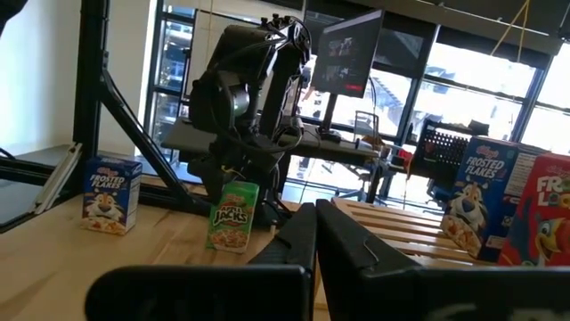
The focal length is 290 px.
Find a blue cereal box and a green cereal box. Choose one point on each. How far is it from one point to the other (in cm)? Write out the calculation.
Blue cereal box: pixel (111, 185), depth: about 47.3 cm
Green cereal box: pixel (232, 213), depth: about 50.4 cm
Offset across the image: about 20.1 cm
Depth offset = 50.4 - 47.3 = 3.1 cm
Distance = sqrt(offset across the image^2 + depth offset^2) = sqrt(20.1^2 + 3.1^2) = 20.3 cm
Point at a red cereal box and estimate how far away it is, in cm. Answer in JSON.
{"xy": [537, 244], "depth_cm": 23.0}
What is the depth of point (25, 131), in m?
2.532
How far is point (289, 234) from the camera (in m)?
0.074
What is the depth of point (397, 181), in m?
3.106
